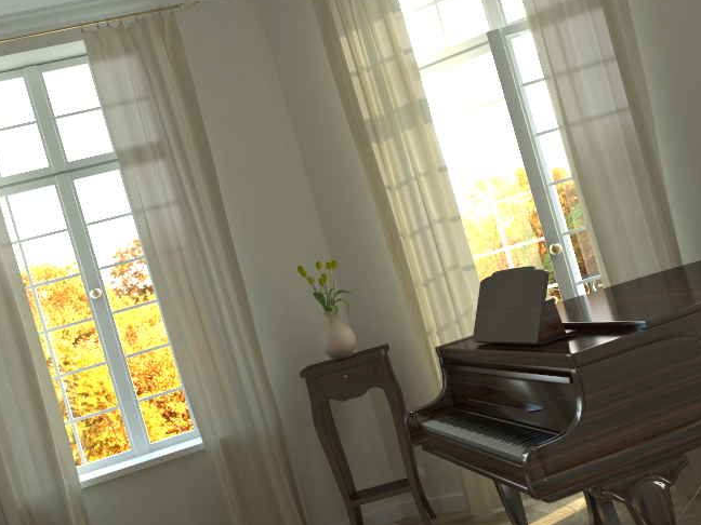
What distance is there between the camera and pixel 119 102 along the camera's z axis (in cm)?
580

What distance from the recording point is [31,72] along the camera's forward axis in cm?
612

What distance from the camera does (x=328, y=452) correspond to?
18.5 ft

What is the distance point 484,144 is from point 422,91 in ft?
2.01

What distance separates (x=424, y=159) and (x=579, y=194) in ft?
3.10

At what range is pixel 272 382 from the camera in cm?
600

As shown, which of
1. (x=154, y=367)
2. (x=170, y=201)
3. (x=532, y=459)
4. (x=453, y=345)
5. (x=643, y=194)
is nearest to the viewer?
(x=532, y=459)

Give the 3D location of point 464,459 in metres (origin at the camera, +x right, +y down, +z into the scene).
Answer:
(0.45, 0.78, 3.76)

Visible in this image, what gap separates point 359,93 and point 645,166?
174 centimetres

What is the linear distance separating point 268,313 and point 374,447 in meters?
1.09

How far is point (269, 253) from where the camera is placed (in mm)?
6061

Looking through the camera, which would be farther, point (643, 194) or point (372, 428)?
point (372, 428)

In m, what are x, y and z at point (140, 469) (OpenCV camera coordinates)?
(-1.24, 1.23, 5.76)

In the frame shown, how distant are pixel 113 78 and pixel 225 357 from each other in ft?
5.85

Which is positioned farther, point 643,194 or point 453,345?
point 643,194

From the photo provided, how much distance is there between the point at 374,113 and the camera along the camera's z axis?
5646mm

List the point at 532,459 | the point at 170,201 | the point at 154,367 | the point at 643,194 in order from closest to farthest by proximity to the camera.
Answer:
the point at 532,459 < the point at 643,194 < the point at 170,201 < the point at 154,367

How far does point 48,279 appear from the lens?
6.09 metres

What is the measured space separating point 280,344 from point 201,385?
1.84ft

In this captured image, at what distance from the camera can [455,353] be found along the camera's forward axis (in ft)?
13.8

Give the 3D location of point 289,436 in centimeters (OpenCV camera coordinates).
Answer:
(-38, 109, 600)

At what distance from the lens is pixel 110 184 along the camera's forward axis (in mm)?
6204

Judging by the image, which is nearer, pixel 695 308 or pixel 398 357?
pixel 695 308
